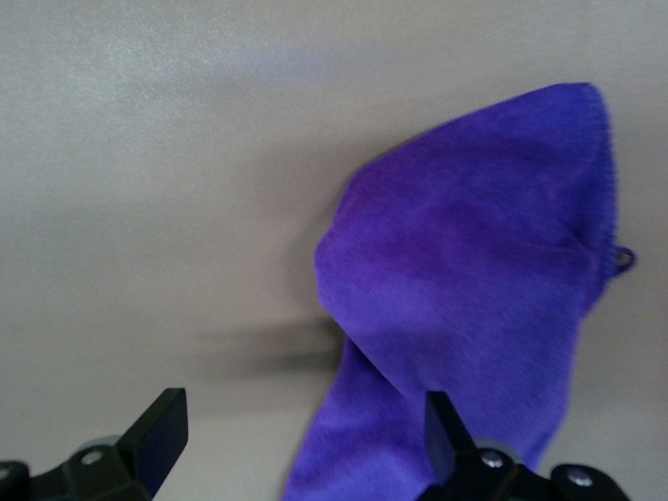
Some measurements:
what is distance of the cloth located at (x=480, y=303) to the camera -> About 0.151 metres.
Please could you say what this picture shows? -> A purple cloth lies on a plain, pale grey surface, with the black fingers of a gripper visible at the bottom edge.
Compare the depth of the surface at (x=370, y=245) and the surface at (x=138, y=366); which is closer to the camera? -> The surface at (x=370, y=245).
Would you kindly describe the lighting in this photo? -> Rather dim, with soft shadows.
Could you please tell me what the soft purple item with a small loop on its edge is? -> It is a purple cloth, which looks like a small towel.
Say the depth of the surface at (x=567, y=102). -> About 0.156 metres.
